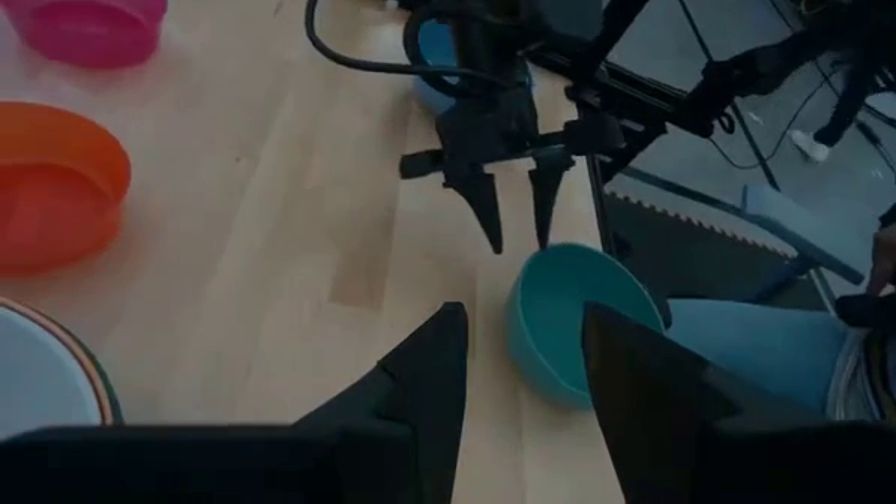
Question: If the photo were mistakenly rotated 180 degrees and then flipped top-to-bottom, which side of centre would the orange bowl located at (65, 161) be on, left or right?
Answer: Right.

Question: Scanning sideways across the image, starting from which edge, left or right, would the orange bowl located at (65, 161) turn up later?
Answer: Right.

